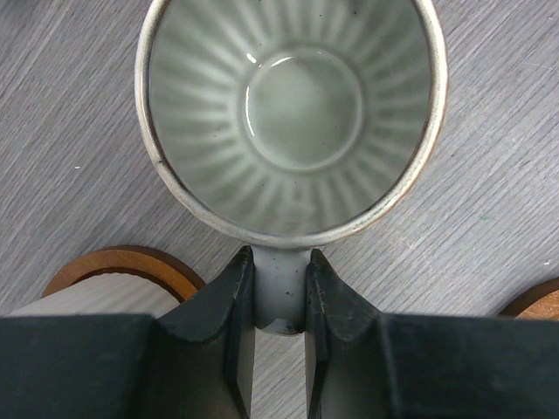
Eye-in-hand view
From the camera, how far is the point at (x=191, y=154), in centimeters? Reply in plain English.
Seen from the camera, the point at (x=191, y=154) lies at a depth of 11.9 cm.
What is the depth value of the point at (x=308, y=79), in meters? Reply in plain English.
From the lens, the point at (x=308, y=79) is about 0.135 m away.
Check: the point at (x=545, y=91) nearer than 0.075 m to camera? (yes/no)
no
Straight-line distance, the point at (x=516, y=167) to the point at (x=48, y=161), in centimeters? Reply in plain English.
The direct distance between the point at (x=516, y=167) and the point at (x=48, y=161) works out to 23.8 cm.
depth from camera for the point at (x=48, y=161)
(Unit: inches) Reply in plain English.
In this image, the depth of the point at (x=48, y=161) is roughly 8.1 in.
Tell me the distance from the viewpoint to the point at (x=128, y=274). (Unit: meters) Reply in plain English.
The point at (x=128, y=274) lies at roughly 0.194 m from the camera.
